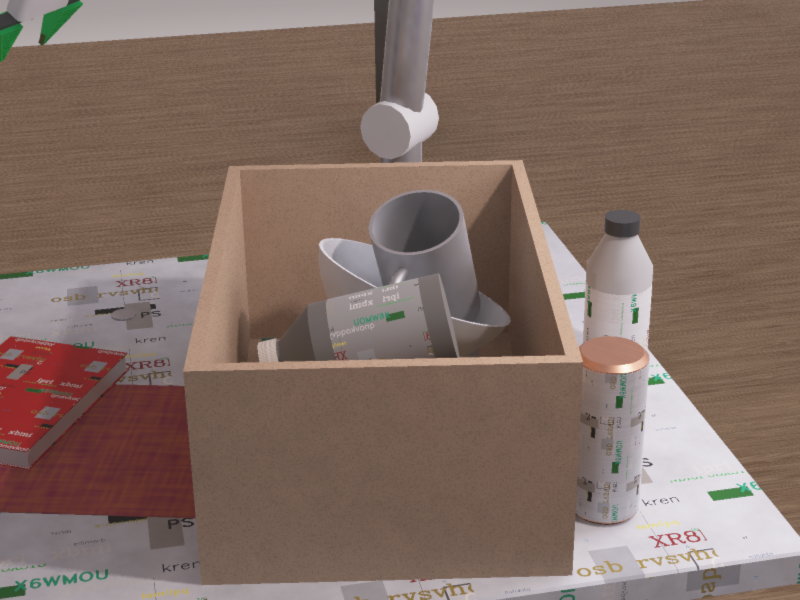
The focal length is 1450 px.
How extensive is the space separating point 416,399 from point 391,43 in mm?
523

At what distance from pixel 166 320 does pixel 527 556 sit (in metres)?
0.516

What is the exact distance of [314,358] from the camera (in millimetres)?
1021

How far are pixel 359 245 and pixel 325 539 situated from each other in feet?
1.031

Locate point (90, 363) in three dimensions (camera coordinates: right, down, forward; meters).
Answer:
(-0.272, 0.056, 1.271)

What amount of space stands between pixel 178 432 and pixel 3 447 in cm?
14.1

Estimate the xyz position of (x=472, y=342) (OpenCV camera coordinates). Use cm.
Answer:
(5.7, 3.3, 113.1)

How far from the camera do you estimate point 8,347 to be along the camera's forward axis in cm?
130.0

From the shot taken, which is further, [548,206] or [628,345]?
[548,206]

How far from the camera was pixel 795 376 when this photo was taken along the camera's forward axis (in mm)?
3070

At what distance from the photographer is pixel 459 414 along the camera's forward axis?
0.958 m

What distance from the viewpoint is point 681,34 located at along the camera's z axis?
549.3cm

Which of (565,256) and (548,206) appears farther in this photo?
(548,206)

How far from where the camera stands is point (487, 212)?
129.6cm

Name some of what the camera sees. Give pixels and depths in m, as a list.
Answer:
- can [611,429]: 1.032 m
- mug [422,231]: 1.208 m

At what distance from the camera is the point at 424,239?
3.984 feet

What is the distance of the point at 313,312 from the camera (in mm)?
1033

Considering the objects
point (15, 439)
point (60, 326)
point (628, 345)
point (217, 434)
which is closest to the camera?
point (217, 434)
